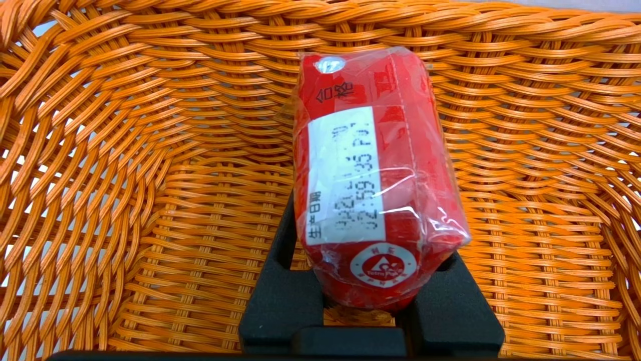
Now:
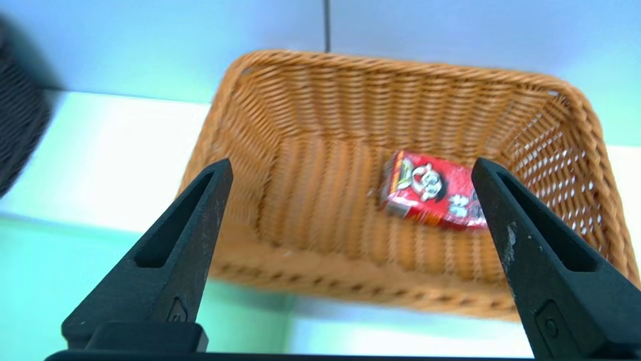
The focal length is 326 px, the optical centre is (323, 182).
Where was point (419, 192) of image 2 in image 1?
hidden
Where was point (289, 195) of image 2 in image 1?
[182, 287]
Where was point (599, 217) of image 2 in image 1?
out of view
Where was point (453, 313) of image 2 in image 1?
out of view
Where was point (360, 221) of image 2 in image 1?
hidden
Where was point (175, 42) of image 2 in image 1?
out of view
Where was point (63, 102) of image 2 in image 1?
out of view
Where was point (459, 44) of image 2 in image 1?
out of view
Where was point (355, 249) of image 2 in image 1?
out of view
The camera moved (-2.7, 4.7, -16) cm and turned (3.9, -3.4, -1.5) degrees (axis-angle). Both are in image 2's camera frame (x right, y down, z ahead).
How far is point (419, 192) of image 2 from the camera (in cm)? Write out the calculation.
Match in image 1: hidden, so can't triangulate
Depth: about 27.0 cm
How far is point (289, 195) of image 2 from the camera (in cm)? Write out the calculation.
Match in image 1: (182, 287)
Lens distortion: small
With the camera's turn undone = (182, 287) rotated by (-3.9, 3.4, 1.5) degrees = (198, 306)
Parallax in y = 306 - 195 = 111 px
Pixels from centre = 306 - 182 = 124 px
Depth = (focal length * move down - pixels from centre * move ahead) / parallax = (326 * 4.7 - 124 * (-16)) / 111 = (1532.2 - (-1984)) / 111 = 3516.2 / 111 = 31.7 cm
